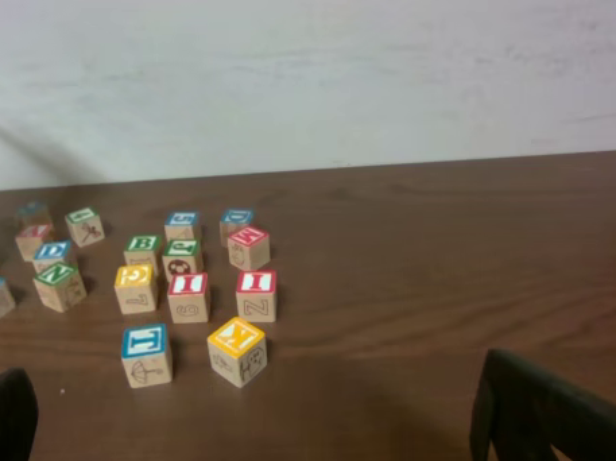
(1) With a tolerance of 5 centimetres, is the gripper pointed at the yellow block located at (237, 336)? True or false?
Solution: False.
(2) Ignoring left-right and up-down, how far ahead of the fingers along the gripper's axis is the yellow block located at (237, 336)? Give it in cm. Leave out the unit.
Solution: 17.8
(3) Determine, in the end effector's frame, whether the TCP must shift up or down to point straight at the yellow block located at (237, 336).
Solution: down
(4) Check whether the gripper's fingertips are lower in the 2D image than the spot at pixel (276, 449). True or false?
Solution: False.
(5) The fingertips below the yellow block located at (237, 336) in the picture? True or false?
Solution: True.
